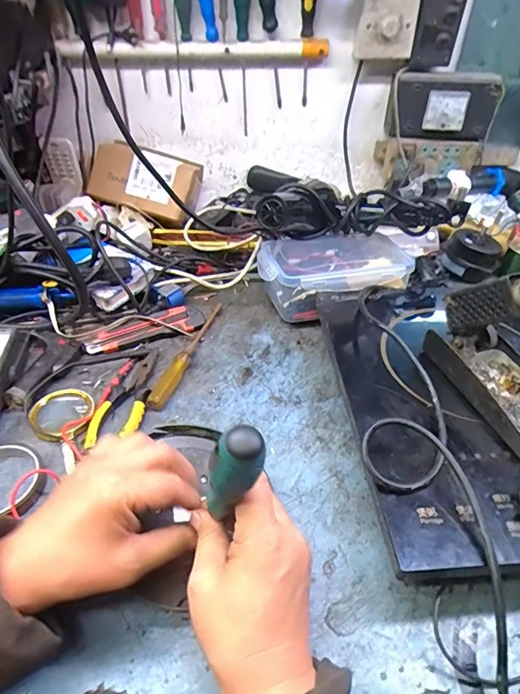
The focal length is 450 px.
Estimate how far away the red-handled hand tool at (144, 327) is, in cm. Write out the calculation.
Edge pixels: (83, 343), (203, 315)
Actual size parallel to the image plane ≈ 16.8 cm
Size in the image = √((203 - 83)² + (343 - 315)²) = 123 px
Distance = focal length × actual size / size in the image = 450 × 16.8 / 123 = 61.5 cm
